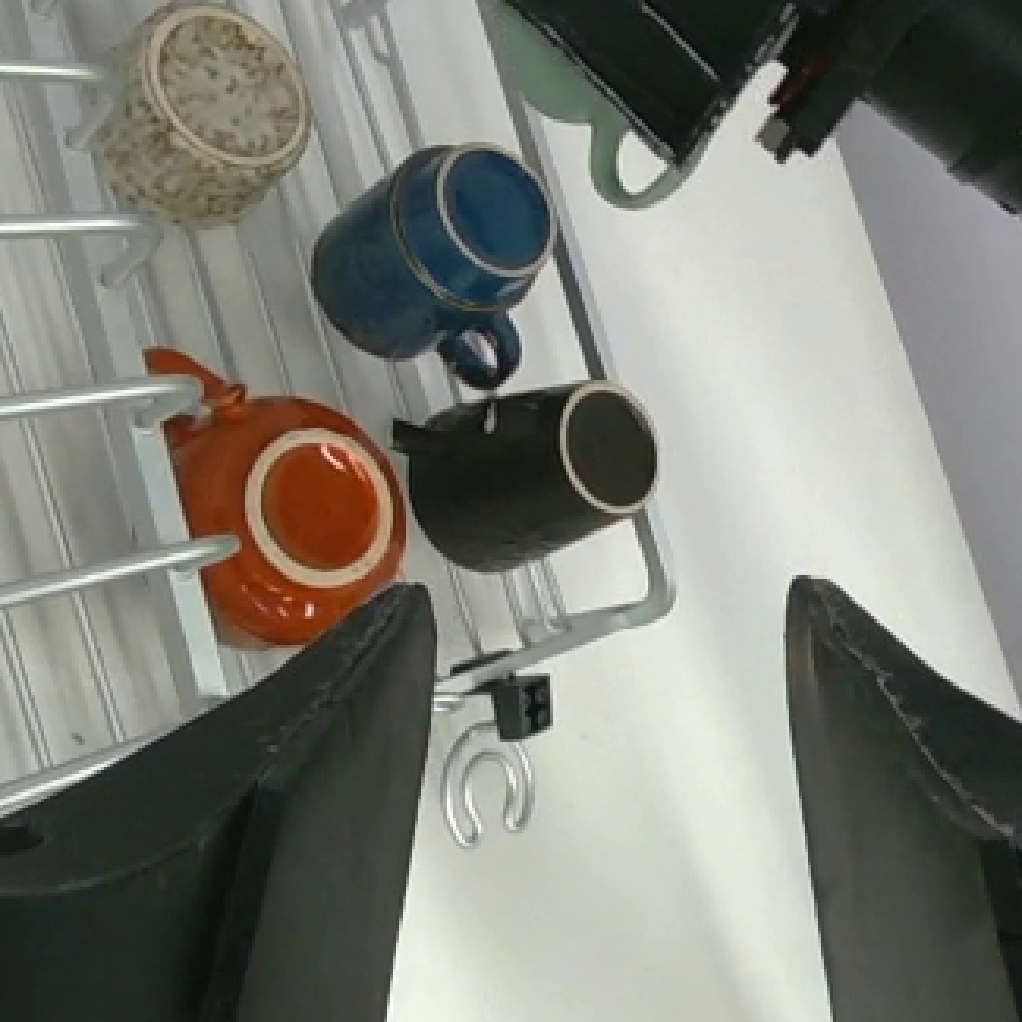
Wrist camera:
A hand reaching in from which edge of the photo is more likely to knock the beige speckled cup at (209, 124), left or right?
=> Left
Which direction of camera yaw, right or left, would take the beige speckled cup at (209, 124) farther from the middle of the image?
=> Right
